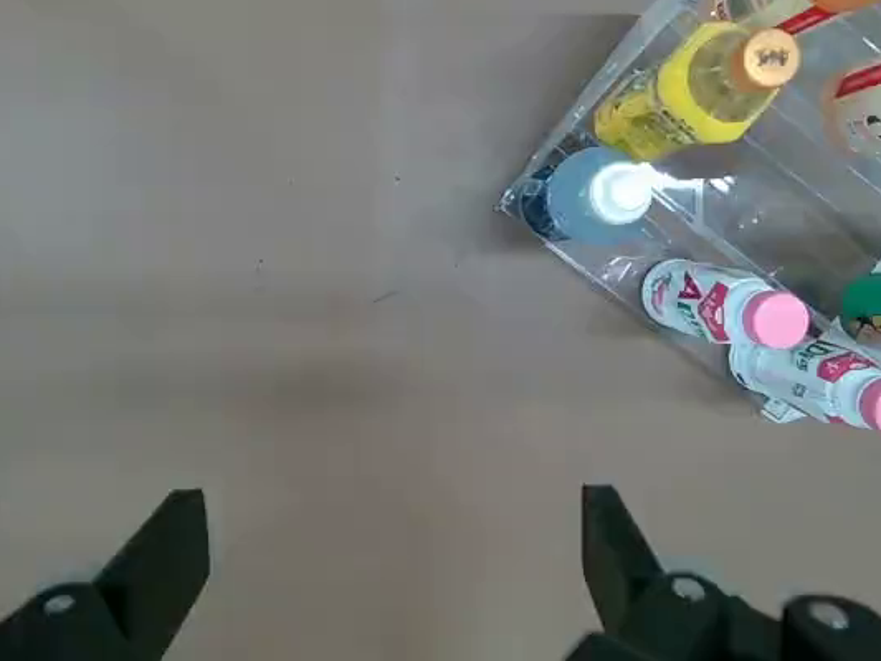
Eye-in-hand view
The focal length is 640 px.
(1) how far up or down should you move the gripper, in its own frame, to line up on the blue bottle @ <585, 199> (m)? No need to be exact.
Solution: 0.07 m up
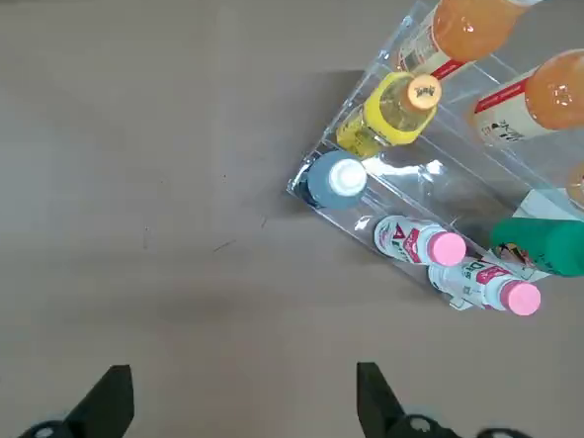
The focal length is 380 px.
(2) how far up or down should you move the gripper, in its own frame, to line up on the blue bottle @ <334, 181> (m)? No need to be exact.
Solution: 0.08 m up
